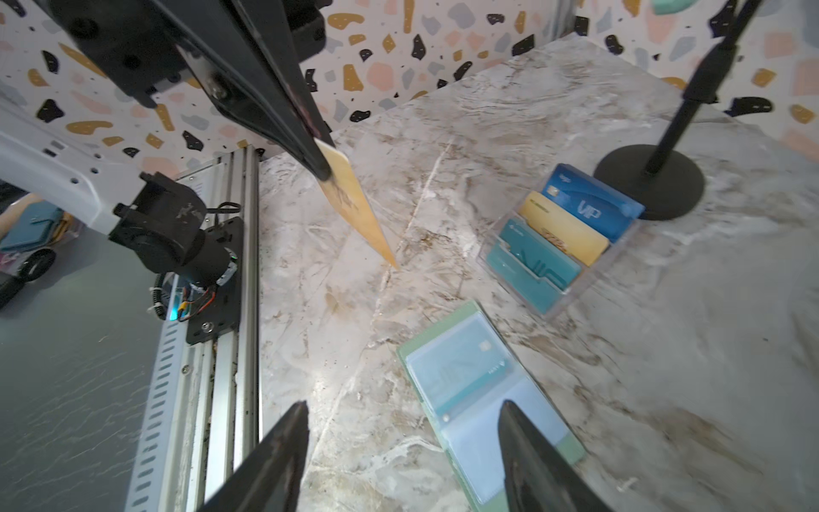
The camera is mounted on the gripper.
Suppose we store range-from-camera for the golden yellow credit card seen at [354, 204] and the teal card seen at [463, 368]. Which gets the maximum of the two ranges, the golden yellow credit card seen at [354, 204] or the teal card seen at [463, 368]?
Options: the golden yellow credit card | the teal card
the teal card
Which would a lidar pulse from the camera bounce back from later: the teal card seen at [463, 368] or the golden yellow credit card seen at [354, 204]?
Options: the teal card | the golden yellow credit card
the teal card
